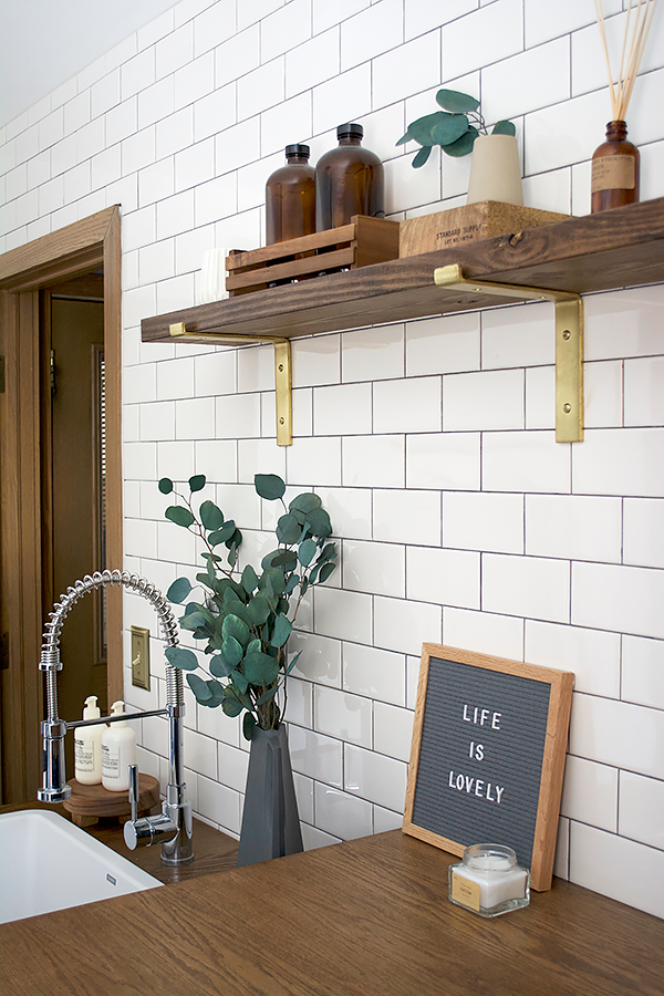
To grasp the reed diffuser bottle located at (614, 169), the gripper must open about 6 cm.
Based on the photo, the length of the white lotion bottle located at (89, 746) is estimated at 16 cm.
The physical length of the round wooden tray comes to roughly 16 cm.
The estimate for the length of the eucalyptus arrangement located at (247, 600) is 39 cm.
Of the round wooden tray and the amber glass bottle located at (348, 182), the one with the larger depth is the round wooden tray.
The amber glass bottle located at (348, 182) is roughly 10 cm across.
distance from the round wooden tray located at (109, 801) to the white lotion bottle located at (89, 746) is roughly 15 cm
